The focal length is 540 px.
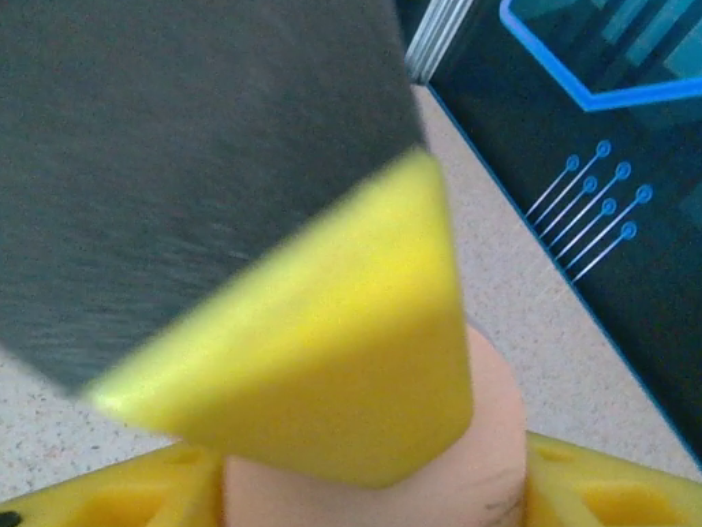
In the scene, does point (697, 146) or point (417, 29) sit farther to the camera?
point (417, 29)

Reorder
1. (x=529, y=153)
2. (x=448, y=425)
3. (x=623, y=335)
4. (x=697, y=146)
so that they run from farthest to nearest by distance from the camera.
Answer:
1. (x=529, y=153)
2. (x=623, y=335)
3. (x=697, y=146)
4. (x=448, y=425)

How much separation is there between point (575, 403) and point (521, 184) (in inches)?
12.68

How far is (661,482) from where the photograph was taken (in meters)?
0.069

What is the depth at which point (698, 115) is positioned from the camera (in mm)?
523

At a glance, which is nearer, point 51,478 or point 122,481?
point 122,481

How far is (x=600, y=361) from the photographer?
563 millimetres

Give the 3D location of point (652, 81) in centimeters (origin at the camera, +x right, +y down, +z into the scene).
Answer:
(32.3, -19.6, 56.1)

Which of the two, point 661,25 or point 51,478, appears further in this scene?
point 661,25

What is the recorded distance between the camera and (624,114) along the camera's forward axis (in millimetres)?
590

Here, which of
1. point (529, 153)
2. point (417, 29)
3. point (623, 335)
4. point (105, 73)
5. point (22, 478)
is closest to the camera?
point (105, 73)

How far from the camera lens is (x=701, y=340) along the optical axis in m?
0.535

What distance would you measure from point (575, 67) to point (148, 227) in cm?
70.3

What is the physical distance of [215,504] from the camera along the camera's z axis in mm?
78

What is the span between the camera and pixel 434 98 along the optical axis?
0.849 meters

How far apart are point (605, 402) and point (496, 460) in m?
0.517

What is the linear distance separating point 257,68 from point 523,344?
535 mm

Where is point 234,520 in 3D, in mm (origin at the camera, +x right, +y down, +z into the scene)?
(-17, 38, 79)

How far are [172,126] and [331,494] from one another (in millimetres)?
56

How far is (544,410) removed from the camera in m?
0.489

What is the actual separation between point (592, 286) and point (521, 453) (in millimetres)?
619

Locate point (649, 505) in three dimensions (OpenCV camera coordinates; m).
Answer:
(0.039, 0.032, 0.069)

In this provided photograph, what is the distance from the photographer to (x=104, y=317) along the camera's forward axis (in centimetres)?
4.5
